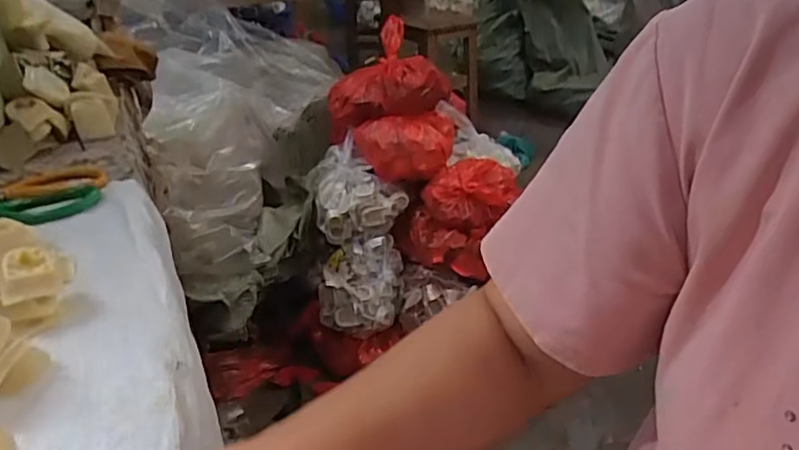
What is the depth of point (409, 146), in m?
1.250
